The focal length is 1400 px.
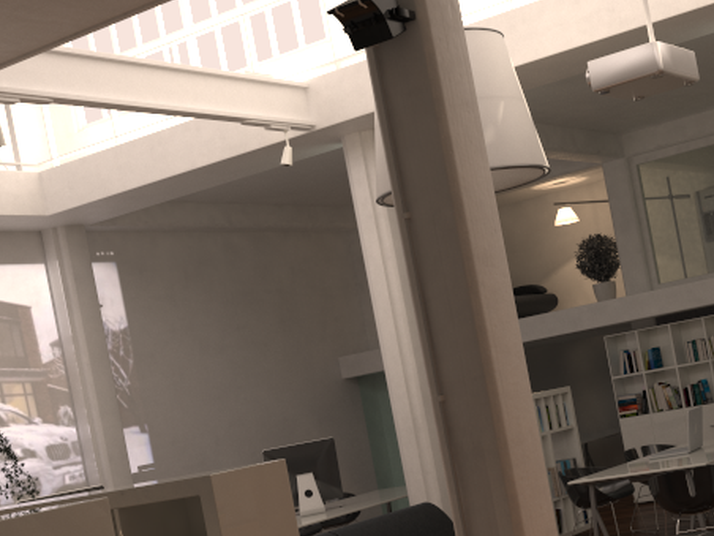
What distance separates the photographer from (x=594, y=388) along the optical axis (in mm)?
25028

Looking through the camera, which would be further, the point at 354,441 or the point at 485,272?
the point at 354,441

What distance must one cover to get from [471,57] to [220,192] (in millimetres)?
9263

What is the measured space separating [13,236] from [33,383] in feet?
5.94

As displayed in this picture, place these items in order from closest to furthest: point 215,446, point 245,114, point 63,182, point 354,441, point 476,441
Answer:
point 476,441, point 245,114, point 63,182, point 215,446, point 354,441

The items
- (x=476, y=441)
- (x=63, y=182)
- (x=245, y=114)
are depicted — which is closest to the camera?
(x=476, y=441)

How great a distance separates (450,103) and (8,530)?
307 centimetres

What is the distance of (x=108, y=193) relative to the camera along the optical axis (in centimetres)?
1640

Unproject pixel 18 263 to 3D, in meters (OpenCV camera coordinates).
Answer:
(-4.08, -0.03, 17.72)

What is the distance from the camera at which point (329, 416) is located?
21.9 meters

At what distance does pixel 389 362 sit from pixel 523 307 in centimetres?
943

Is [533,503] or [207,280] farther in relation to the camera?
[207,280]

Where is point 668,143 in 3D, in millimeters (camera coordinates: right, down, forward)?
(4449, -1794, 19899)

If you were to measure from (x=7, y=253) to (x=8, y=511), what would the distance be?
10.7 metres

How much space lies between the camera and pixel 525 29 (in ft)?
43.3

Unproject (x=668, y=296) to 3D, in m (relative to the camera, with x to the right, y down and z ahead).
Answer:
(4.27, 0.37, 18.97)

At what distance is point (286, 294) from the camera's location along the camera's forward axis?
21.7 m

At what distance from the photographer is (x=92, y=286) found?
18109 millimetres

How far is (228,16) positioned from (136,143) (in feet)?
6.31

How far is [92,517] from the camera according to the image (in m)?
5.90

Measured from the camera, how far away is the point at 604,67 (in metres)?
9.91

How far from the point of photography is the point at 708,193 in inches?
777

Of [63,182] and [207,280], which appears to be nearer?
[63,182]
